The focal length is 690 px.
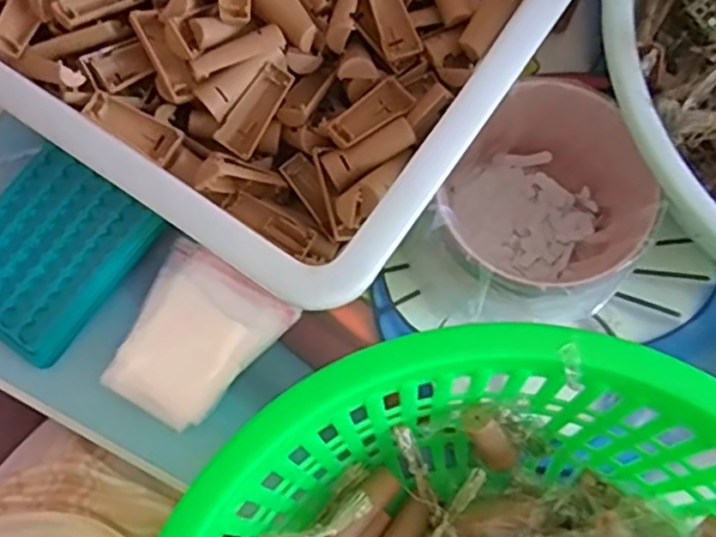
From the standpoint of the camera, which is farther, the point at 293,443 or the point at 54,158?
the point at 54,158

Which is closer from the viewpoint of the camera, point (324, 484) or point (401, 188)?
point (401, 188)

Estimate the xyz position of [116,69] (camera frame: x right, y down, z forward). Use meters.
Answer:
(-0.129, -0.106, 0.363)

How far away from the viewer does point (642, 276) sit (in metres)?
0.44

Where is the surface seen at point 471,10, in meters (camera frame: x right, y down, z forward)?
(0.061, -0.140, 0.378)

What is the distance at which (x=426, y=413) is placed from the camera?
356 mm

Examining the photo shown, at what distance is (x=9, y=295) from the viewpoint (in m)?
0.41

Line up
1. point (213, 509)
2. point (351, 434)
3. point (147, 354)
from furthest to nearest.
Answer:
point (147, 354)
point (351, 434)
point (213, 509)

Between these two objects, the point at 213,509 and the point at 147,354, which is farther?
the point at 147,354

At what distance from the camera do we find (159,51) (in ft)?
1.18

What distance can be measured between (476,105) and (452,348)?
0.12 metres

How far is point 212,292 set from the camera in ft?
1.38

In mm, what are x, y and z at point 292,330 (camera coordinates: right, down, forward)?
(-40, 38, 424)

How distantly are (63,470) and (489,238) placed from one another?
0.30 metres

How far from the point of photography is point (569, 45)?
1.584 ft

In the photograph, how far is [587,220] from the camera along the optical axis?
0.43 meters

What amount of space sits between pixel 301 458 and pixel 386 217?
0.12m

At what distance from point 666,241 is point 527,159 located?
100 millimetres

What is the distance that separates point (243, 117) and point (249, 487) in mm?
188

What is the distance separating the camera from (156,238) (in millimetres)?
430

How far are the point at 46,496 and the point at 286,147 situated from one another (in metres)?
0.26

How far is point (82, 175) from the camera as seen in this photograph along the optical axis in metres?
0.43

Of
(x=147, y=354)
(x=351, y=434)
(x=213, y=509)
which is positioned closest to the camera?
(x=213, y=509)
